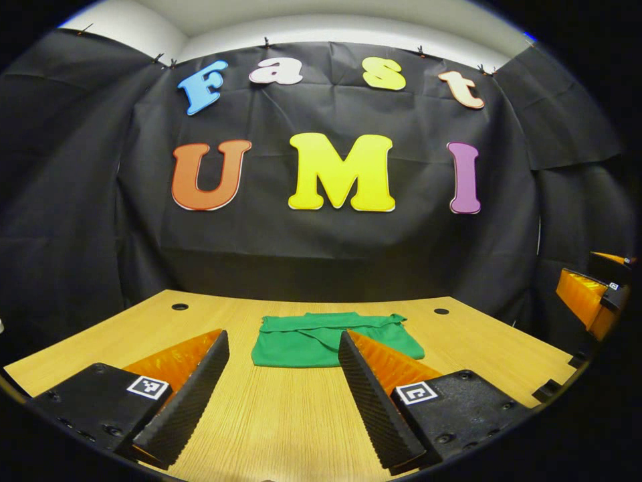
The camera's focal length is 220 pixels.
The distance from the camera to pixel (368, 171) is 0.669 metres.
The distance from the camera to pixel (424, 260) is 0.696 metres.
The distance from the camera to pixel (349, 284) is 0.709 metres.
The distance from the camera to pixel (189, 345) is 0.092 metres.
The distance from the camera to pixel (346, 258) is 0.690 metres.
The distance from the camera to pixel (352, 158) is 0.671 metres.
